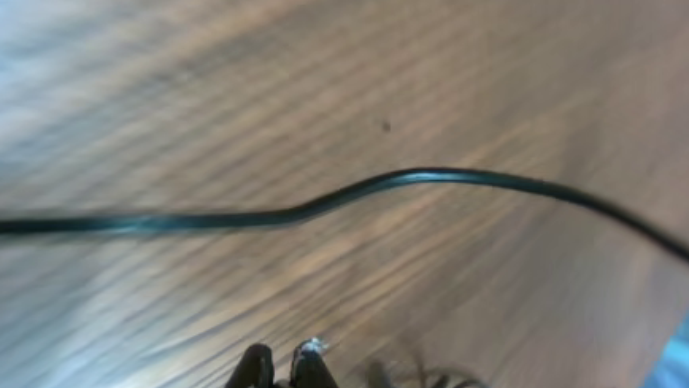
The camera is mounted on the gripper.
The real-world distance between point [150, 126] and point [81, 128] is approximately 0.8 inches.
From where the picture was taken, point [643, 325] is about 24.4 inches away.
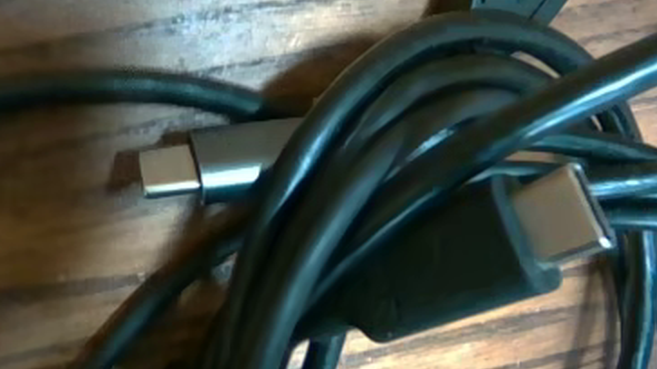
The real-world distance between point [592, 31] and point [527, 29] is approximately 1.1 inches.
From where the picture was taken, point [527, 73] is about 3.6 inches away.
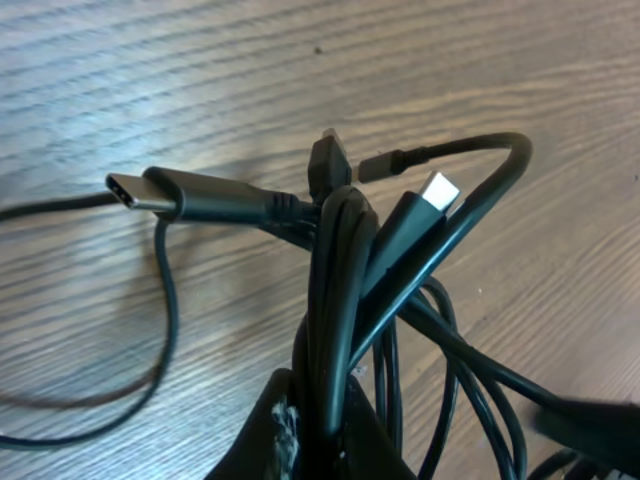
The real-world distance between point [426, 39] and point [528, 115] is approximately 4.6 inches.
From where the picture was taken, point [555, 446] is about 15.3 inches away.
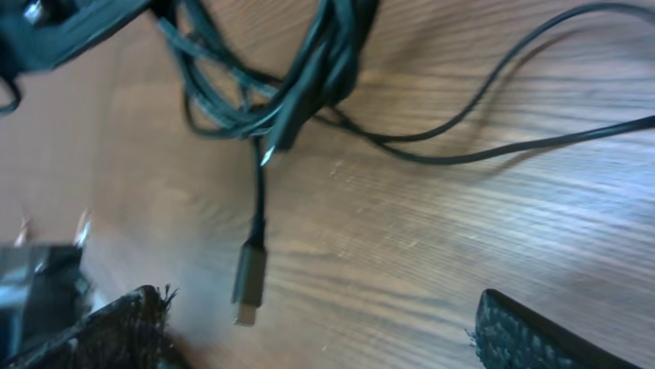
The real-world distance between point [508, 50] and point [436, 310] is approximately 7.1 inches.
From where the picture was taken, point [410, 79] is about 10.3 inches away.
